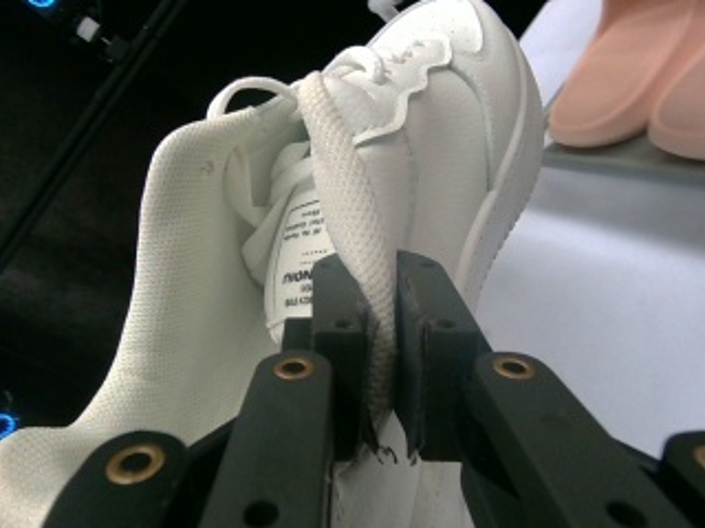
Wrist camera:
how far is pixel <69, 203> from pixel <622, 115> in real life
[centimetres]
112.6
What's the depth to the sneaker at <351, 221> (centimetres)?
9.8
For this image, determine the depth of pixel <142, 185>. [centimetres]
113.2
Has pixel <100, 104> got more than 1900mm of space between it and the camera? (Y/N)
N.
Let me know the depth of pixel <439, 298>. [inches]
3.4
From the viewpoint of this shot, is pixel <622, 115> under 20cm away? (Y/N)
N.
